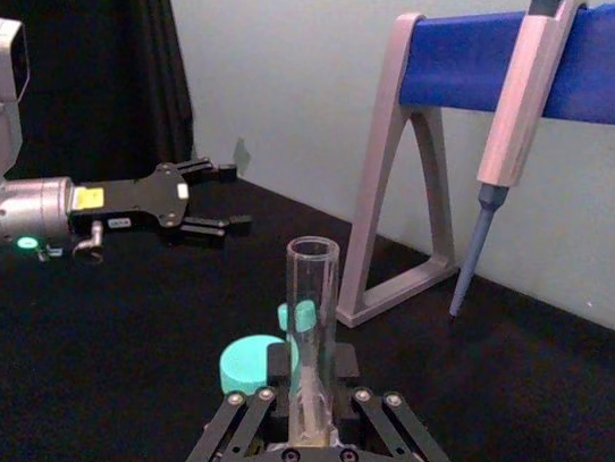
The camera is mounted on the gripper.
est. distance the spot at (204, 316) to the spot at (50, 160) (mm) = 644
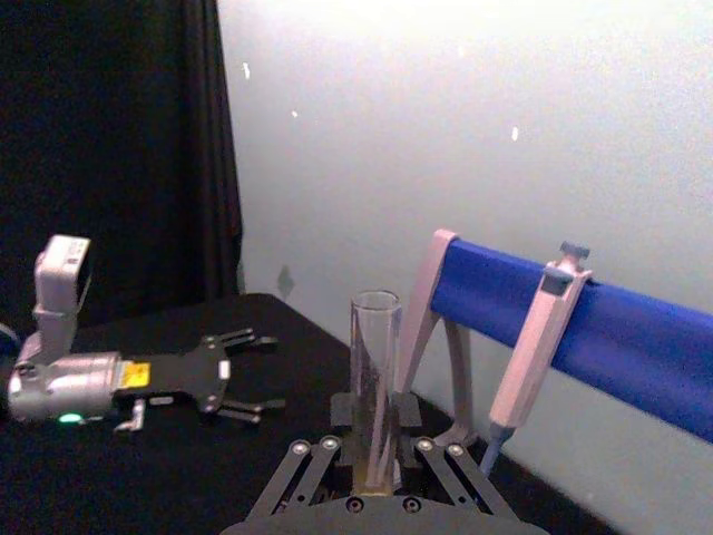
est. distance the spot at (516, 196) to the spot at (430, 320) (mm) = 163
